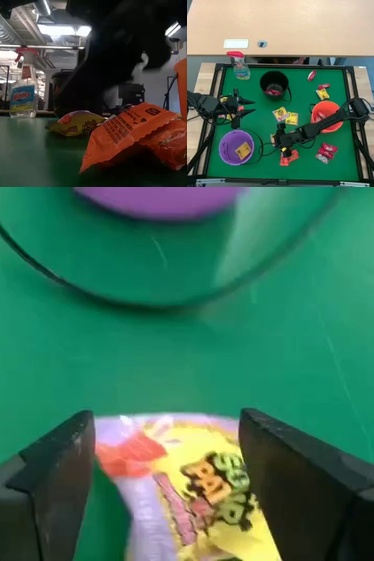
Prompt: I need to know which is nearer the camera, point [245, 391] or the yellow packet @ [165, 442].
Response: The yellow packet @ [165, 442].

Prompt: What's the range from the camera to point [314, 215]?
Response: 24.2 cm.

Prompt: Need depth of point [307, 334] from the camera.
Response: Roughly 19.7 cm.

Prompt: At what distance from the camera does point [355, 426] appear?
Response: I'd estimate 18.1 cm.

Prompt: Give the depth of point [289, 222] relative to the camera.
Response: Roughly 23.2 cm from the viewpoint.

Prompt: Need the farther of point [296, 489] and point [348, 428] from the camera.
Response: The more distant is point [348, 428].

